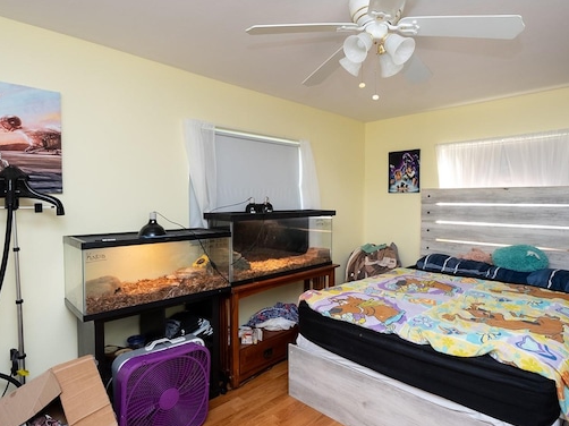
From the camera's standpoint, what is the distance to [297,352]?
8.01 ft

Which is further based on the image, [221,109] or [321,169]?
[321,169]

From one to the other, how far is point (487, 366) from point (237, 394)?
5.70 feet

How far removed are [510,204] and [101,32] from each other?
3.65 meters

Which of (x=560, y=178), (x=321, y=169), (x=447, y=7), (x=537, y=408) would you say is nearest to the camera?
(x=537, y=408)

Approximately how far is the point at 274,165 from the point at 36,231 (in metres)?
2.01

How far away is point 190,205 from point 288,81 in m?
1.34

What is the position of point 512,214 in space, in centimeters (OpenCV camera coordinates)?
(223, 2, 326)

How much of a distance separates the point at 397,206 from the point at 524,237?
4.52 feet

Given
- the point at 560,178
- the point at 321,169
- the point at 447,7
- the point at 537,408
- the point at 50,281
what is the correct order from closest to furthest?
the point at 537,408, the point at 447,7, the point at 50,281, the point at 560,178, the point at 321,169

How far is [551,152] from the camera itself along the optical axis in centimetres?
308

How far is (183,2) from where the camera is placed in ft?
6.14

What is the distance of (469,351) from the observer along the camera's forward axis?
169 cm

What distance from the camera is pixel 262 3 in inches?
72.7

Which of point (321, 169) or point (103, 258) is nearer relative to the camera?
point (103, 258)

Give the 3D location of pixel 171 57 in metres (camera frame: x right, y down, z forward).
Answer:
(-0.81, -1.12, 2.57)

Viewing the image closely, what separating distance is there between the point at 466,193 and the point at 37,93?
3694 mm

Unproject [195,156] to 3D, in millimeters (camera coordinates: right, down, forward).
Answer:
(-706, -450, 2840)

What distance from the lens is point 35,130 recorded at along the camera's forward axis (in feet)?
7.19

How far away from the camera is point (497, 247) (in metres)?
3.37

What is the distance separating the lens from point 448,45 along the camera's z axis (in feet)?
7.34

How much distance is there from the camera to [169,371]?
6.84 ft
